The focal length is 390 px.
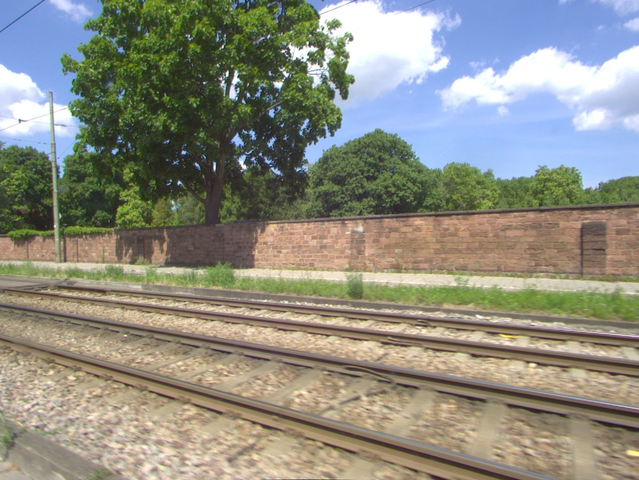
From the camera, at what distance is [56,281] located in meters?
14.2

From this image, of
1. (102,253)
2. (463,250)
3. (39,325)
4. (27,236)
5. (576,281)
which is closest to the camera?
(39,325)

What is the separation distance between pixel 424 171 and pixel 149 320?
2150 inches

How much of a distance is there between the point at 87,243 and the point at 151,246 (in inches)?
251

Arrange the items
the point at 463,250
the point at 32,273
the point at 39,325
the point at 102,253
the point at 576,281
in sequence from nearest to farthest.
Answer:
1. the point at 39,325
2. the point at 576,281
3. the point at 463,250
4. the point at 32,273
5. the point at 102,253

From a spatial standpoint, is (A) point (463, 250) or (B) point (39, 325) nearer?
(B) point (39, 325)

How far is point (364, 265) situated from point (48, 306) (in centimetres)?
1006

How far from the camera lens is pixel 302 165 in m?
21.7

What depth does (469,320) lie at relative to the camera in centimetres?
732

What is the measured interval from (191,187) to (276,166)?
4745 millimetres

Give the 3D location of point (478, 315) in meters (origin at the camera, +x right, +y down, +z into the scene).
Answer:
(2.97, 1.36, 7.44)

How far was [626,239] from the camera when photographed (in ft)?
36.5

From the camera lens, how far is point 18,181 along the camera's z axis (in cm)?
6844

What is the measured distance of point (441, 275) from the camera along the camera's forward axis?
43.8 ft

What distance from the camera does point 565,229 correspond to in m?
11.9

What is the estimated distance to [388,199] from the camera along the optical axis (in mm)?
53519

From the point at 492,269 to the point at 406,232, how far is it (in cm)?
302

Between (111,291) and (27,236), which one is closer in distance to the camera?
(111,291)

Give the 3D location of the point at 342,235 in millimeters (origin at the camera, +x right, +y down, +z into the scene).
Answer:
(893, -157, 15531)

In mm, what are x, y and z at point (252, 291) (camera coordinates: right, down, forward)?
(-1814, 1321, 10504)

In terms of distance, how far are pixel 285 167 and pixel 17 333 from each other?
1493 cm

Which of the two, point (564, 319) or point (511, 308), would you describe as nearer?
point (564, 319)

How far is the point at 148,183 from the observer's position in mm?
19995
